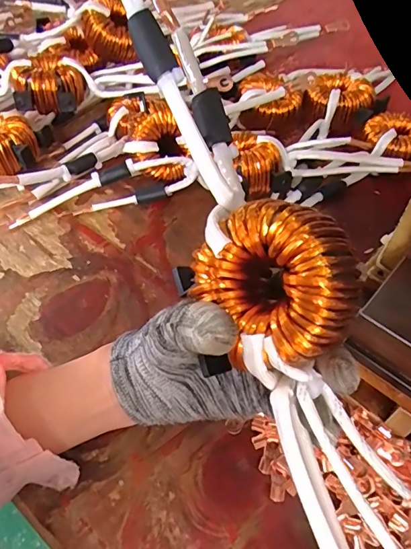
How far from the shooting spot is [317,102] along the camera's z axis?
482 millimetres

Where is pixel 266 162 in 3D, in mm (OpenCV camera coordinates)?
(58, -106, 398)

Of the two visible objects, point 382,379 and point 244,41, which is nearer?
point 382,379

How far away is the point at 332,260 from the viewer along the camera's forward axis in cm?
17.0

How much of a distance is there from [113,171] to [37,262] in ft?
0.368

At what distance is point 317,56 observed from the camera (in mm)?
614

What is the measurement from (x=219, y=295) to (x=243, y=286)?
0.013 metres

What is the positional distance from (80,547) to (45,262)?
0.783 feet

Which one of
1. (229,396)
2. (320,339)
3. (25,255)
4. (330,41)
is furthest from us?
(330,41)

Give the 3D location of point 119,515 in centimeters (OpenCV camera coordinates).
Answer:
(-5.5, 15.4, 26.9)

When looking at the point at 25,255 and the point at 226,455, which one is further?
the point at 25,255

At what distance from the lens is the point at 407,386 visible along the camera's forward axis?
25.2 centimetres

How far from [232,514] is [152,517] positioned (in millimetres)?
51

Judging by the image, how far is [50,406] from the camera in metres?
0.255

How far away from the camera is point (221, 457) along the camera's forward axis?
29.0cm

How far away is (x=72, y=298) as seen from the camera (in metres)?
0.368

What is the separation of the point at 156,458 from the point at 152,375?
0.091 m

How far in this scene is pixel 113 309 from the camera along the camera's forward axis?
1.185 feet

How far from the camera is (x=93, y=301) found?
1.201 feet

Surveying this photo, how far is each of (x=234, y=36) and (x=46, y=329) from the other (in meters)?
0.437

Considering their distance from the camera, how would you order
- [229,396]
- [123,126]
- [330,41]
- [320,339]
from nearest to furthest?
[320,339], [229,396], [123,126], [330,41]

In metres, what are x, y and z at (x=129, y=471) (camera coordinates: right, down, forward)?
(-0.052, 0.134, 0.286)

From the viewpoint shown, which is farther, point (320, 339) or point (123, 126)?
point (123, 126)
